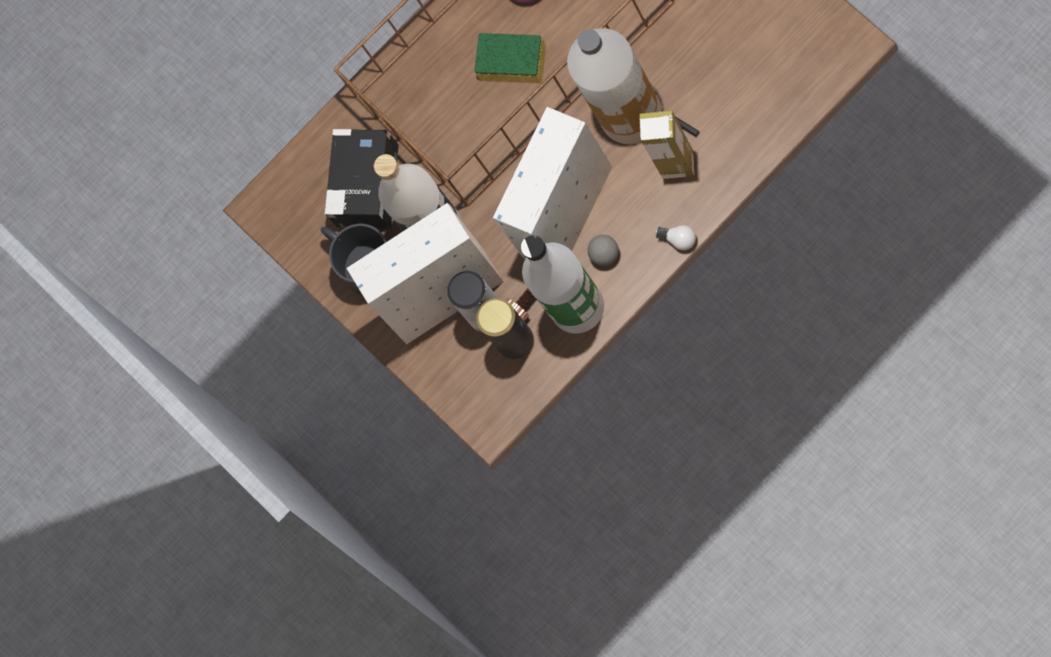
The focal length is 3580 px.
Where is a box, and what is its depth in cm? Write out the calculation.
Location: (420, 273)
Endpoints: (373, 308), (476, 241)
Size in the image = √((476 - 373)² + (308 - 241)²) = 123 px
Real size ≈ 16.4 cm
Distance from the camera = focal length · real size / size in the image = 3580 · 16.4 / 123 = 477.3 cm
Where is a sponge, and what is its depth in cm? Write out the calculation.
Location: (510, 57)
Endpoints: (477, 56), (544, 59)
Size in the image = √((544 - 477)² + (59 - 56)²) = 67 px
Real size ≈ 9.6 cm
Distance from the camera = focal length · real size / size in the image = 3580 · 9.6 / 67 = 513.0 cm
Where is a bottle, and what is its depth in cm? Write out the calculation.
Location: (561, 285)
Endpoints: (536, 298), (582, 266)
Size in the image = √((582 - 536)² + (298 - 266)²) = 56 px
Real size ≈ 7.4 cm
Distance from the camera = focal length · real size / size in the image = 3580 · 7.4 / 56 = 473.1 cm
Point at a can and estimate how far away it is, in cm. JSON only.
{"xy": [469, 295], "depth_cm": 481.6}
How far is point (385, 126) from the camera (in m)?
5.043
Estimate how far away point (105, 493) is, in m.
5.891
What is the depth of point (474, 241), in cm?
484.0
